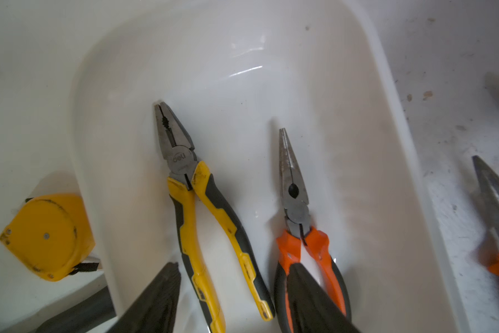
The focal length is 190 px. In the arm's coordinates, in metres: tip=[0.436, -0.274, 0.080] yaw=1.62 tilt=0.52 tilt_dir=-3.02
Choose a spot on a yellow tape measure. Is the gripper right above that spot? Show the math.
Yellow tape measure: at (46, 234)
Spot straight below the gripper: (237, 245)
Error right in the image ~ -0.149 m
Error up in the image ~ 0.003 m
Image right, in the arm's axes = (cos(yaw), sin(yaw)) = (cos(1.62), sin(1.62)) = (-0.049, 0.999)
Image up, in the arm's axes = (-sin(yaw), cos(yaw)) = (-0.999, -0.049)
Move = error right * image right + error up * image up = -0.149 * (-0.049, 0.999) + 0.003 * (-0.999, -0.049) = (0.004, -0.149) m
Target = tip + move = (0.436, -0.274) + (0.004, -0.149) = (0.440, -0.423) m
Distance to move = sqrt(0.004**2 + (-0.149)**2) = 0.149 m
Lined up (within 0.02 m)? 0.149 >= 0.02, so no
